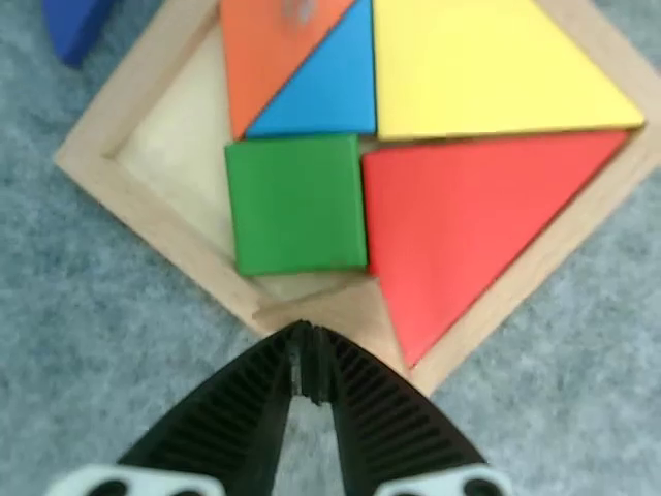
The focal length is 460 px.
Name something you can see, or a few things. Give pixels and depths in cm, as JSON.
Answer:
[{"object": "green square", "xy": [297, 202], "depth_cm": 12.4}, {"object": "light blue triangle", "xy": [325, 94], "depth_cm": 11.9}, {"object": "large red triangle", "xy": [465, 228], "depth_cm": 12.5}, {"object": "orange triangle", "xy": [274, 53], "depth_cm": 11.8}, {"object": "large yellow triangle", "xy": [486, 61], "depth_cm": 11.7}, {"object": "square wooden tray", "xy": [98, 169], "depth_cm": 12.6}]

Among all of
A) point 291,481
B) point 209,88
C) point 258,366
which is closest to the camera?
point 258,366

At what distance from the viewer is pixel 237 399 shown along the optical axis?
95mm

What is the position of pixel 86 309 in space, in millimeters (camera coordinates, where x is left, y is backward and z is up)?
(77, -142, -18)

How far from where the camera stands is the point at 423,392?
135mm

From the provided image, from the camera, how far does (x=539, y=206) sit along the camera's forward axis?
0.406 ft

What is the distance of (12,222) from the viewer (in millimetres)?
137

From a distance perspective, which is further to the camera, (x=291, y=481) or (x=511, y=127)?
(x=291, y=481)

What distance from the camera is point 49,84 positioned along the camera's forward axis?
13.0 centimetres

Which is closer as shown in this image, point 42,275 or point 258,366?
point 258,366

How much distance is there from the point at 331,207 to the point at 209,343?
5.8 cm

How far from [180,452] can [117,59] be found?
10.5 centimetres

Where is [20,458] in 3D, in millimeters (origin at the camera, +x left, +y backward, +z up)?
(104, -150, -68)

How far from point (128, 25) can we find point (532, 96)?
0.11 meters

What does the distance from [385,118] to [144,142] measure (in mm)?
67

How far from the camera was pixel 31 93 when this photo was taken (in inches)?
5.14

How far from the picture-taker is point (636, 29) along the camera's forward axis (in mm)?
125

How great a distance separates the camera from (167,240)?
129 mm
